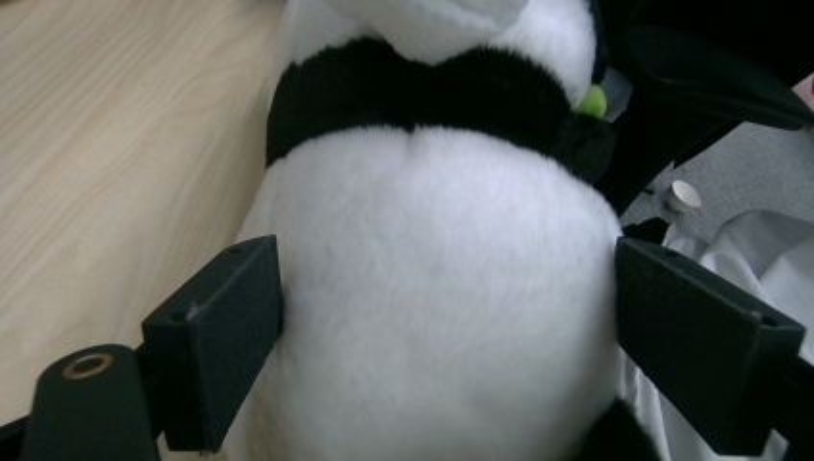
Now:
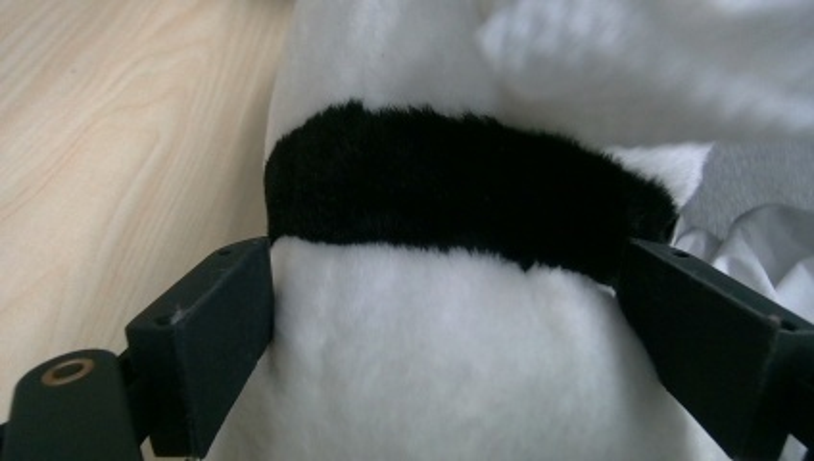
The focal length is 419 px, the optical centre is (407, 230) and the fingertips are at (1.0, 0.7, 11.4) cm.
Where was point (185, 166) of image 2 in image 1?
[235, 159]
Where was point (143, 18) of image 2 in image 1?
[198, 42]
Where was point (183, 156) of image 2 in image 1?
[233, 151]
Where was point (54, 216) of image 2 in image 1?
[131, 196]
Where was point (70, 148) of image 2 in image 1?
[142, 144]
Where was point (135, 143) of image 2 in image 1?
[194, 140]
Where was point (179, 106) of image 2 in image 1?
[229, 111]
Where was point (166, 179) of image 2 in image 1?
[220, 169]
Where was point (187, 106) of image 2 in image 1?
[236, 111]
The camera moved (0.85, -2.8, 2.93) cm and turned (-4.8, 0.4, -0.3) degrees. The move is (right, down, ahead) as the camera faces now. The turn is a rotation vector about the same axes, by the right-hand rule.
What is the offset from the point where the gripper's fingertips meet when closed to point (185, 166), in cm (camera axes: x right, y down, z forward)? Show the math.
In image 1: (235, 159)
Lens distortion: small
With the camera's turn undone = (235, 159) rotated by (4.8, -0.4, 0.3) degrees = (229, 121)
Parallax in y = 121 - 166 = -45 px
Pixels from centre = 121 - 230 = -109 px
Depth = (focal length * move down - pixels from centre * move ahead) / parallax = (419 * (-2.8) - (-109) * 2.93) / (-45) = (-1173.2 - (-319.37)) / (-45) = -853.83 / (-45) = 19.0 cm
Right of the camera = (x - centre x) * depth / focal length = (185 - 407) * 19.0 / 419 = -10.1 cm
Down from the camera = (y - centre y) * depth / focal length = (166 - 230) * 19.0 / 419 = -2.9 cm
Offset = (right, down, depth) - fingertips = (-10.1, -2.9, 19.0) - (1.0, 0.7, 11.4) = (-11.1, -3.6, 7.6) cm
Between the fingers? no
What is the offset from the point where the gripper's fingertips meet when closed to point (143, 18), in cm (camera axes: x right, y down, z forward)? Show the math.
In image 1: (198, 42)
Lens distortion: small
With the camera's turn undone = (198, 42) rotated by (4.8, -0.4, 0.3) degrees = (186, -4)
Parallax in x = 186 - 143 = 43 px
Pixels from centre = 186 - 407 = -221 px
Depth = (focal length * move right - pixels from centre * move ahead) / parallax = (419 * 0.85 - (-221) * 2.93) / 43 = (356.15 - (-647.53)) / 43 = 1003.68 / 43 = 23.3 cm
Right of the camera ≈ -14.9 cm
Down from the camera ≈ -12.0 cm
Offset = (right, down, depth) - fingertips = (-14.9, -12.0, 23.3) - (1.0, 0.7, 11.4) = (-15.9, -12.7, 11.9) cm
Between the fingers? no
